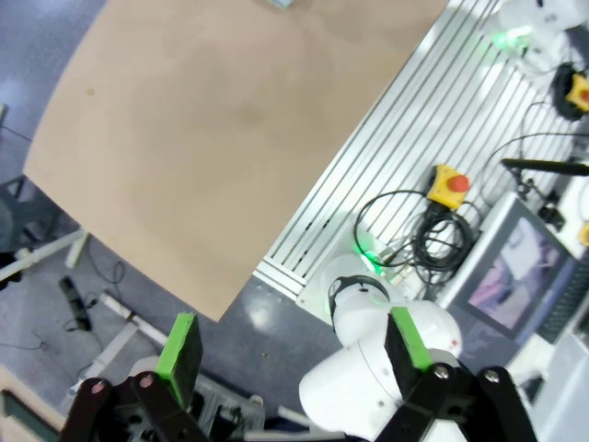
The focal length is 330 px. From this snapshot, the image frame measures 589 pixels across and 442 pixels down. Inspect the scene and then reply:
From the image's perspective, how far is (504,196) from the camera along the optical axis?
686 millimetres

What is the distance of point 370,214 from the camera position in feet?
2.460

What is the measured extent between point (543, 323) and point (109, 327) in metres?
2.054

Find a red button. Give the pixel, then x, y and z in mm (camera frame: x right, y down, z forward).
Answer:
[450, 185], at (337, -92, 656)

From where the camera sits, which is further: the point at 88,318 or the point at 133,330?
the point at 88,318

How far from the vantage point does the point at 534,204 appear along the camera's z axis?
2.358 feet

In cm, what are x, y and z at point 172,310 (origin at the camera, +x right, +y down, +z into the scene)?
(-63.4, 43.3, 166.0)

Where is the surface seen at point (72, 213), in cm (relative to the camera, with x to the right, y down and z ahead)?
(-48.8, -3.5, 63.1)

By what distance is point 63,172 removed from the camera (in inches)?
24.02

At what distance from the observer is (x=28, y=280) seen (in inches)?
64.63

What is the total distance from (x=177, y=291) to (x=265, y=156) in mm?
331

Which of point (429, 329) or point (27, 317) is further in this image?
point (27, 317)

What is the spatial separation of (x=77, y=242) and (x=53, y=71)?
0.973 metres

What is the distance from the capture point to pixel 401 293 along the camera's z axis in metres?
0.726

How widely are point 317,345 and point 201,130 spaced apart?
1397 millimetres

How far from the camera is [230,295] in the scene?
659 millimetres

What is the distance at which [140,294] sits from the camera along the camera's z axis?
1.641m

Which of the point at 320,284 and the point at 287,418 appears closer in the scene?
the point at 320,284
